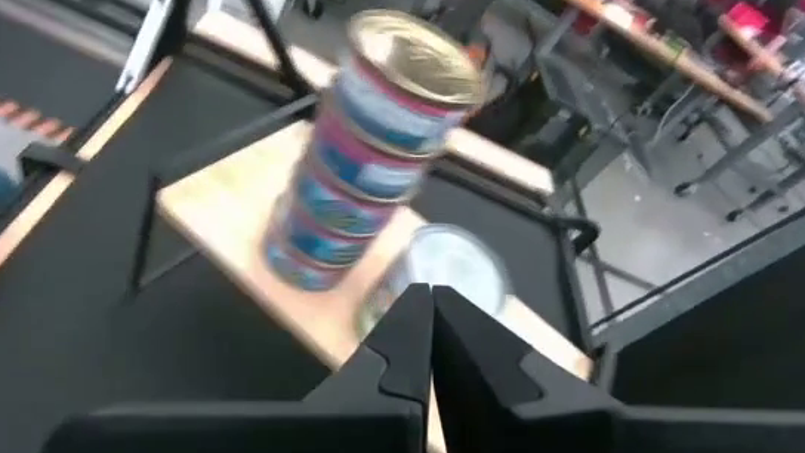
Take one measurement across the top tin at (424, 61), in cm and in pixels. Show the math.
Real span ≈ 8.7 cm
Opposite edges: (354, 18), (482, 98)
Apparent span = √((482 − 354)² + (98 − 18)²) = 151 px
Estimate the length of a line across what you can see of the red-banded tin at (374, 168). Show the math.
Real span ≈ 7.3 cm
Opposite edges: (314, 131), (411, 191)
Apparent span = √((411 − 314)² + (191 − 131)²) = 114 px
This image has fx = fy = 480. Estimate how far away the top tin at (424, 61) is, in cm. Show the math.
Distance = focal length × real span / apparent span = 480 × 8.7 / 151 = 27.7 cm
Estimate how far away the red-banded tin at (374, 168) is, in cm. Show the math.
Distance = focal length × real span / apparent span = 480 × 7.3 / 114 = 30.7 cm
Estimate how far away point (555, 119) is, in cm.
231.7
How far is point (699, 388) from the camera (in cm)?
138.7
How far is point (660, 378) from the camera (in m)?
1.506
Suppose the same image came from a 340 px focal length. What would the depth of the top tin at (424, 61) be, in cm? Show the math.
Distance = focal length × real span / apparent span = 340 × 8.7 / 151 = 19.6 cm
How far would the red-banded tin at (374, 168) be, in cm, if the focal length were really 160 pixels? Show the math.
Distance = focal length × real span / apparent span = 160 × 7.3 / 114 = 10.2 cm
